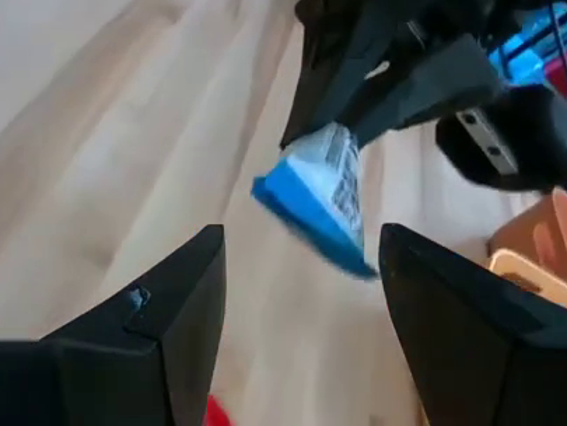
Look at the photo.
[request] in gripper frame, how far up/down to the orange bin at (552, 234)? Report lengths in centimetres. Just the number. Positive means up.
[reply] -13.6
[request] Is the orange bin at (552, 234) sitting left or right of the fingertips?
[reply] right
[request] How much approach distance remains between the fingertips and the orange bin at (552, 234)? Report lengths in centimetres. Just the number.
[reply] 25.9
